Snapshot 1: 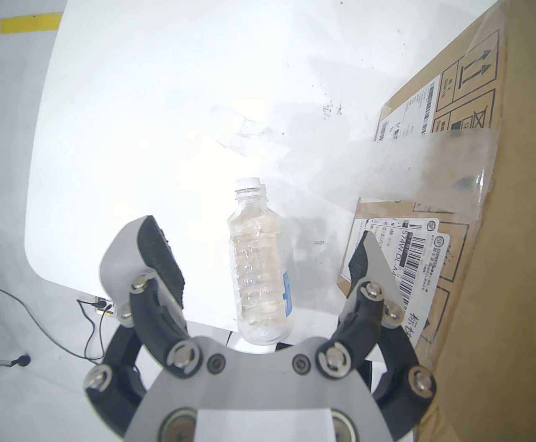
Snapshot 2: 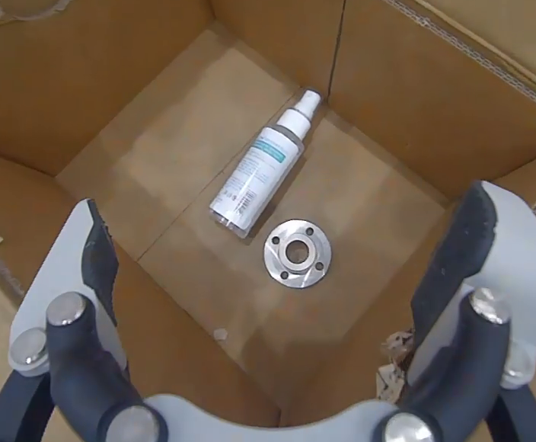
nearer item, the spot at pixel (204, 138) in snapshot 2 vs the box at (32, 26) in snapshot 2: box at (32, 26) in snapshot 2
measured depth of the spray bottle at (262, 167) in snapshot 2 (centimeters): 28.9
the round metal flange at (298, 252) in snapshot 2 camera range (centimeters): 31.3
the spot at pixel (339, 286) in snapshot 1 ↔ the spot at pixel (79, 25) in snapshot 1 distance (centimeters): 51.0
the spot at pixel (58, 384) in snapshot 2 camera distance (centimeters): 7.1
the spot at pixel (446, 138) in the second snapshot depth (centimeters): 24.0
